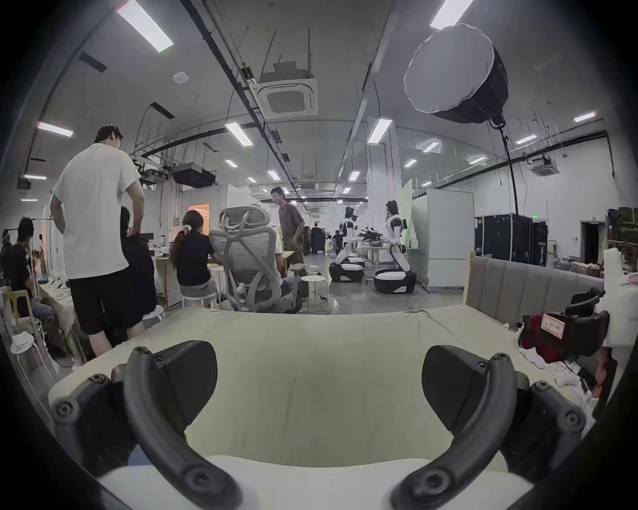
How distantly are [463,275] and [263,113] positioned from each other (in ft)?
15.363

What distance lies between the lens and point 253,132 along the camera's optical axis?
526.0 cm

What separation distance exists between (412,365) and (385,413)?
0.857ft

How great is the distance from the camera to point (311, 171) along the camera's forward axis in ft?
27.861

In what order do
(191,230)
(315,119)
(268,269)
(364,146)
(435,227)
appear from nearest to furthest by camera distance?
(268,269), (191,230), (435,227), (315,119), (364,146)

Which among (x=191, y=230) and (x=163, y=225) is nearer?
(x=191, y=230)

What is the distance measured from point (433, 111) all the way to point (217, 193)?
23.573 ft

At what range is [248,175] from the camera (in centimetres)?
767.9

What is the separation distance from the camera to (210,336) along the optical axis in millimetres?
765

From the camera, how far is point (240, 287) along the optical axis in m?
1.197

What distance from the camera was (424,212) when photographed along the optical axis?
303.3 centimetres

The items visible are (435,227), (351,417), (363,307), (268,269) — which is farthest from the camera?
(435,227)

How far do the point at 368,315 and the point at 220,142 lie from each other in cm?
786.3

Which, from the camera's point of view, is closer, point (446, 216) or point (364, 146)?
point (446, 216)

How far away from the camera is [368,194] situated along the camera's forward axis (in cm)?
592.2

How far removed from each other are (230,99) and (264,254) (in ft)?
17.349

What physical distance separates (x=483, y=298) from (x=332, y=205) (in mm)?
7474

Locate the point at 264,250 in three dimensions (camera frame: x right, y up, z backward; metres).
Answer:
(-0.347, 0.035, -1.158)

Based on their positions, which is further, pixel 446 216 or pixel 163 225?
pixel 163 225

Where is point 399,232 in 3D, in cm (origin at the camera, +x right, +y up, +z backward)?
(126.5, 36.6, -281.4)

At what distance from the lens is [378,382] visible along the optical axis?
0.509 m

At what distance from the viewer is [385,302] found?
2580mm

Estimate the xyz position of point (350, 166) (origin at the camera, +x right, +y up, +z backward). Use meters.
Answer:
(1.299, 3.706, -7.276)
